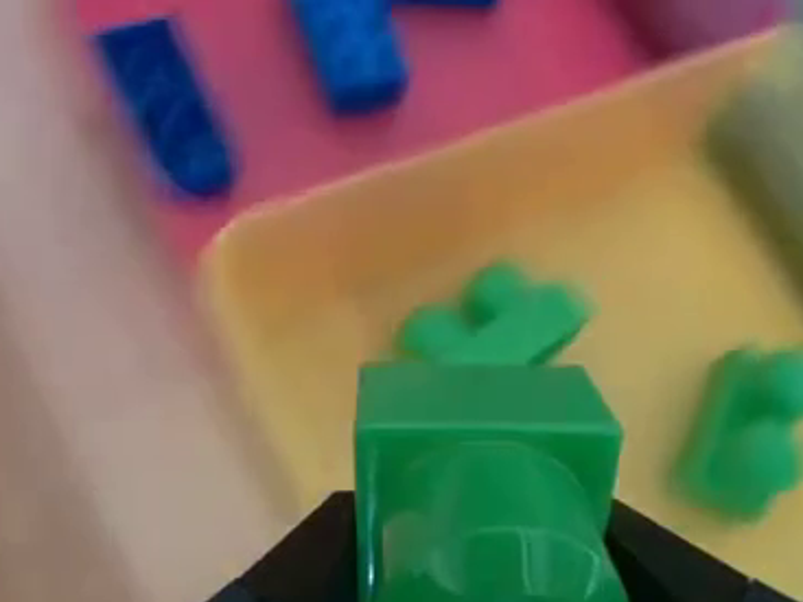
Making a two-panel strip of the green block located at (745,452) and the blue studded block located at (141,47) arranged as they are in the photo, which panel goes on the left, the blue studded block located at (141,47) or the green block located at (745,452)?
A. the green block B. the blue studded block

B

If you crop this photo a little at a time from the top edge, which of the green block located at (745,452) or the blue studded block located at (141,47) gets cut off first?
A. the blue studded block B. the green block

A

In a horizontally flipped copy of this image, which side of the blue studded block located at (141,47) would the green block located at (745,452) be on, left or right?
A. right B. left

B

